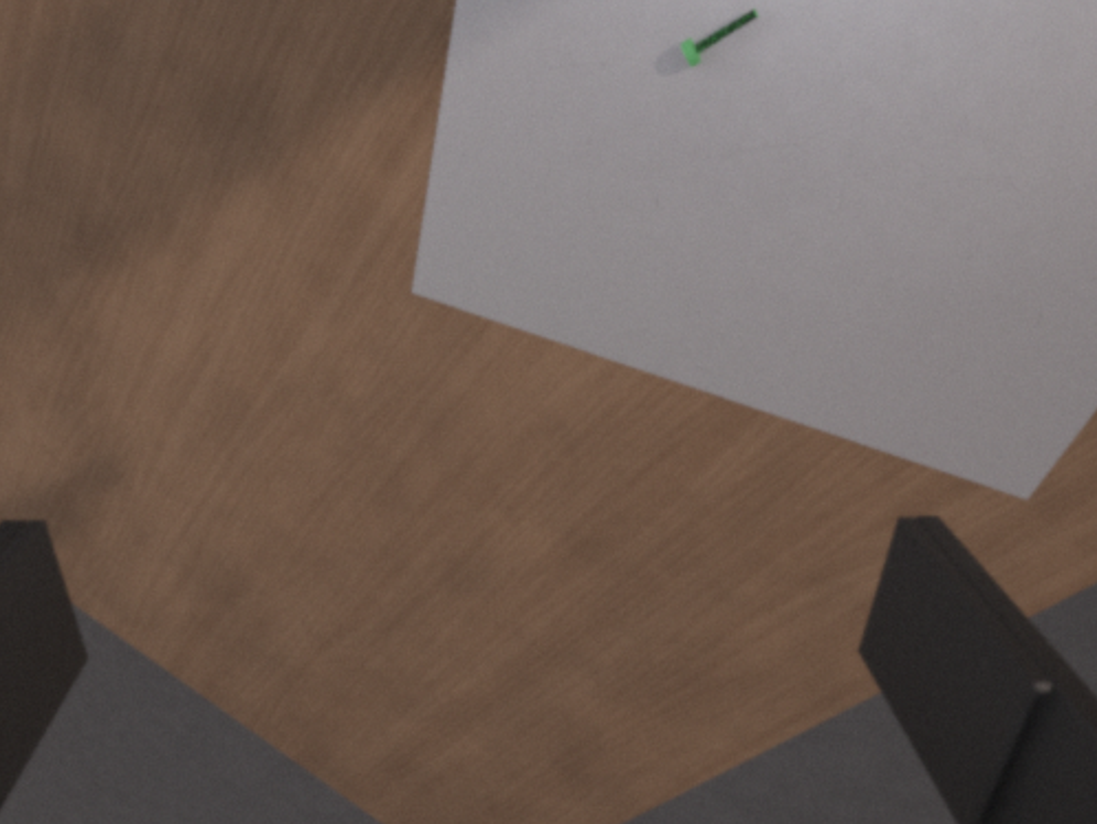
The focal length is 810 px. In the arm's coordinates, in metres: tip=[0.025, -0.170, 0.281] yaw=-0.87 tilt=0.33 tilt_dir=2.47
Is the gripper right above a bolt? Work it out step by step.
Bolt: pixel (714, 38)
Spot straight below the gripper: (695, 137)
Gap right in the image ≈ 0.003 m
Gap up in the image ≈ 0.036 m
Image right, in the arm's axes = (cos(yaw), sin(yaw)) = (cos(-0.87), sin(-0.87)) = (0.645, -0.764)
Image up, in the arm's axes = (-sin(yaw), cos(yaw)) = (0.764, 0.645)
Move = gap right * image right + gap up * image up = 0.003 * (0.645, -0.764) + 0.036 * (0.764, 0.645) = (0.029, 0.021) m
Goal = tip + move = (0.025, -0.170) + (0.029, 0.021) = (0.054, -0.149) m
Length of the move = sqrt(0.029^2 + 0.021^2) = 0.036 m
Lined up (within 0.02 m)? 0.036 >= 0.02, so no
